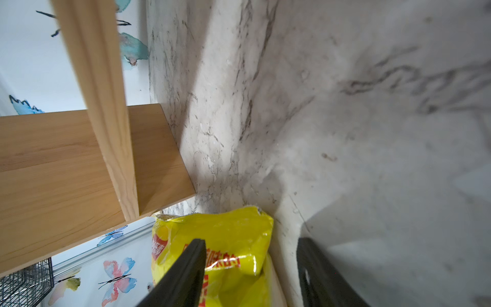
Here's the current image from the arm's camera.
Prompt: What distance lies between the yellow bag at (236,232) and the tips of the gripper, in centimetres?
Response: 1.2 centimetres

